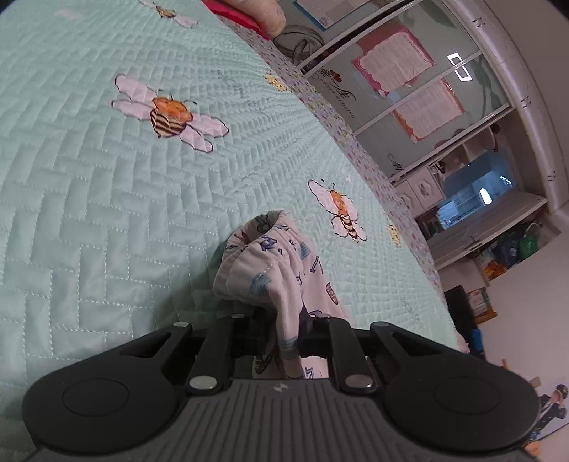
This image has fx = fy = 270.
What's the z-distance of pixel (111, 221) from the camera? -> About 14.6 cm.
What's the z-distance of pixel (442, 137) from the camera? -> About 200.3 cm.
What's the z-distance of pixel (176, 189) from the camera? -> About 20.6 cm.
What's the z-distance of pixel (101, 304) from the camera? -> About 11.7 cm.
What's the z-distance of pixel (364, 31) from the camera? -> About 171.8 cm.
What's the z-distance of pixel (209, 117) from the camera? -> About 30.5 cm.
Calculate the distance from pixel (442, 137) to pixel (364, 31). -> About 120.8 cm.
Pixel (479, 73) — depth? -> About 154.8 cm.
